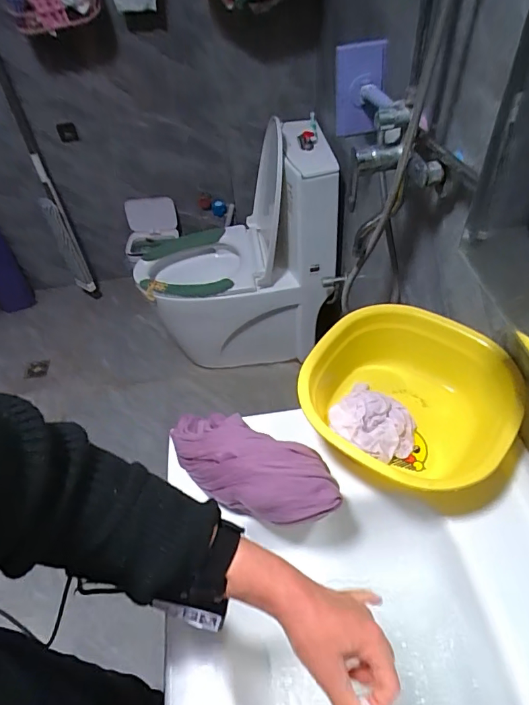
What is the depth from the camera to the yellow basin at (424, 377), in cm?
62.8
